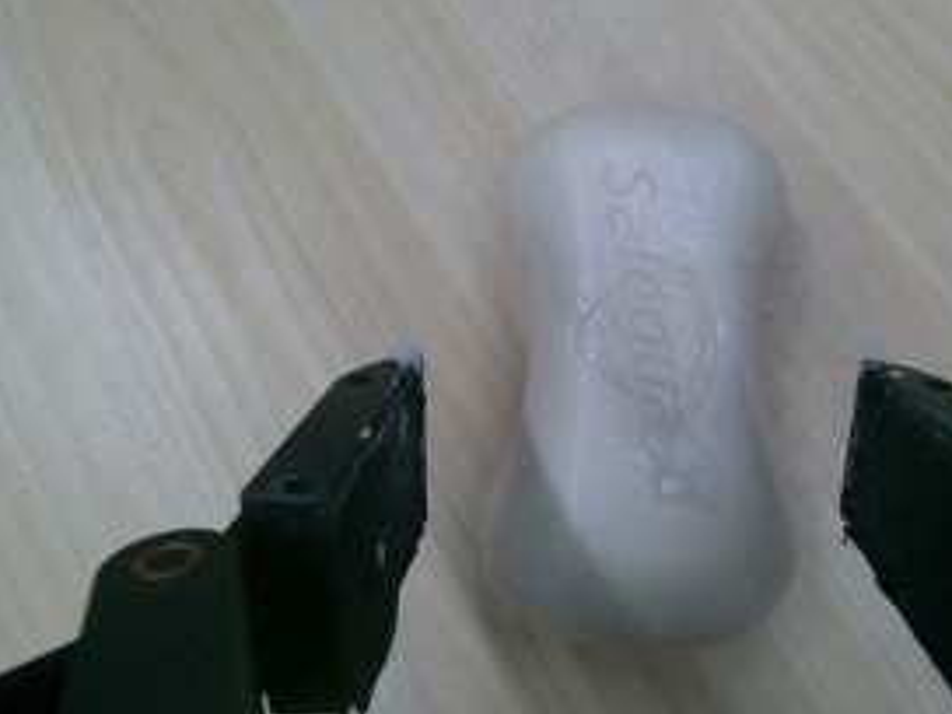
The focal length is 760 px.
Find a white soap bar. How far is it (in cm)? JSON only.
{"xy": [638, 533], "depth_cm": 11.4}
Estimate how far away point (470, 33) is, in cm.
16.4
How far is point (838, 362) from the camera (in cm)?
15.3
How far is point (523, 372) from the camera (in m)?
0.149
